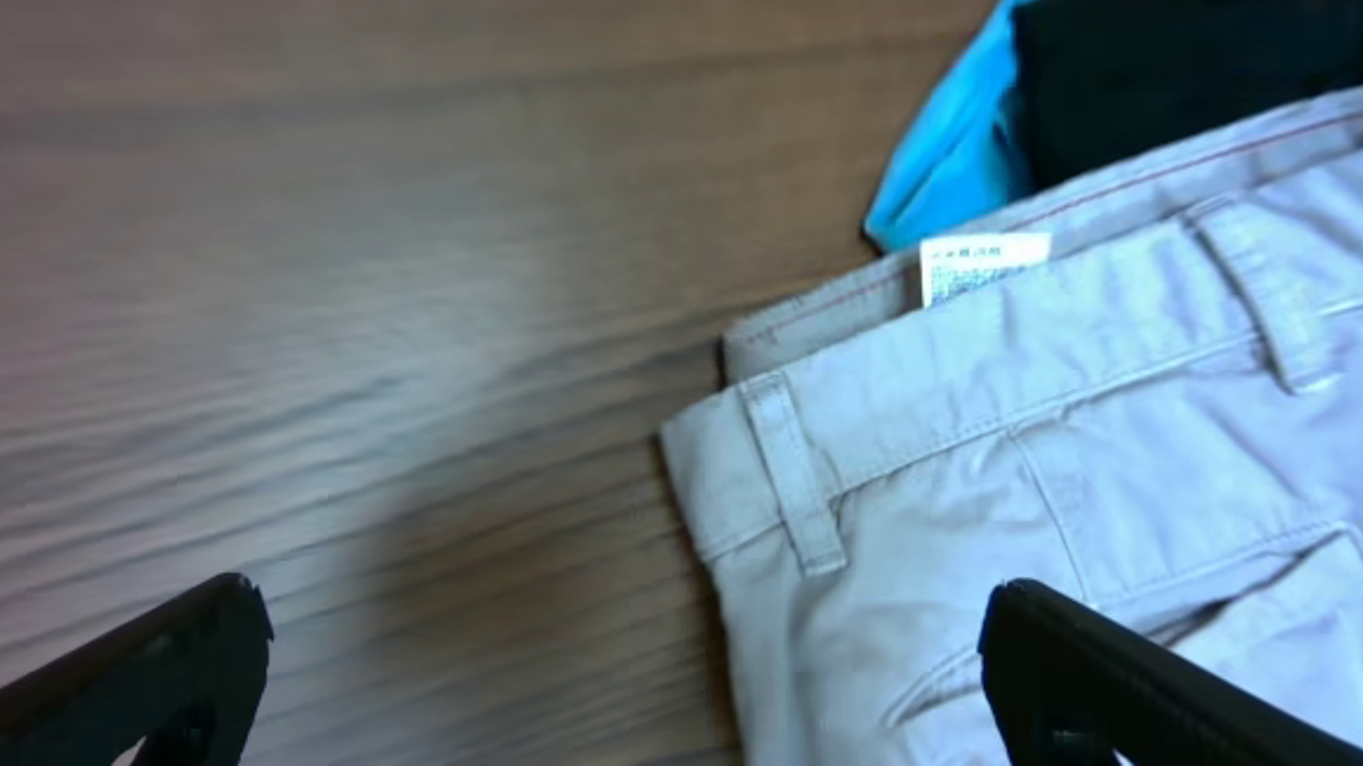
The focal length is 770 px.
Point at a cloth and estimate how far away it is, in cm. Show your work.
Pixel: (956, 168)
Endpoints: (933, 96), (1022, 153)
Apparent size = sqrt((1022 - 933)^2 + (153 - 96)^2) = 106 px
Actual size: about 3.9 cm
Depth = focal length * actual size / apparent size = 770 * 3.9 / 106 = 28.3 cm
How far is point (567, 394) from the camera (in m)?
0.232
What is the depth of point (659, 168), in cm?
24.8
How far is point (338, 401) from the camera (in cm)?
22.0
